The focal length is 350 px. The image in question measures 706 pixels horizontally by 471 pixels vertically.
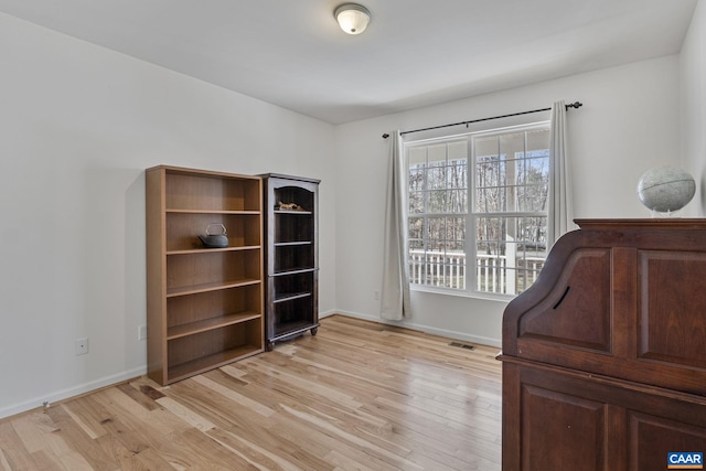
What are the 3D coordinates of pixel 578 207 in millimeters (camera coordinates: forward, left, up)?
(3303, -2114, 258)

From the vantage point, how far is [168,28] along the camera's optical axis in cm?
253

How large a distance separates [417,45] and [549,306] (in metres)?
2.28

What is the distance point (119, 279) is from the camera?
292 centimetres

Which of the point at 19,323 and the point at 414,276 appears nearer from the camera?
the point at 19,323

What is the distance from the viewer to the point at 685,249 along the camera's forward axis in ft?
3.82

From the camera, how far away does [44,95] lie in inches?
100

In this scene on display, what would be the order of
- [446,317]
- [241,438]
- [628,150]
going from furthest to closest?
[446,317]
[628,150]
[241,438]

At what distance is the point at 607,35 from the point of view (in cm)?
262

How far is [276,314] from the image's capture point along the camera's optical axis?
417cm

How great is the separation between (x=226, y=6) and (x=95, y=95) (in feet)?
4.54

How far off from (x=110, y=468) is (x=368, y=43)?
3207 mm

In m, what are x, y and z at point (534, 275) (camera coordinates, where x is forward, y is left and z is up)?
(3.57, -1.84, -0.40)

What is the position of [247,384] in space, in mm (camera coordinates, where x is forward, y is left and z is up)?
(2871, 858, -1213)

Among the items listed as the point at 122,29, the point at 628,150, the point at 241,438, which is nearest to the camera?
the point at 241,438

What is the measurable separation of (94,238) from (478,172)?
3714mm

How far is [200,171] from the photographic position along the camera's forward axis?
10.1 ft

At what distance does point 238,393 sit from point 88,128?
93.5 inches

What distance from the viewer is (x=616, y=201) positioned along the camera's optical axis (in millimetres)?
3143

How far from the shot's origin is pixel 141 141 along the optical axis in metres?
3.07

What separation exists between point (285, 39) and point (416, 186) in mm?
2370

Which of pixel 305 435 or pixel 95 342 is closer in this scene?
pixel 305 435

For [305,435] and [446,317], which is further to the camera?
[446,317]
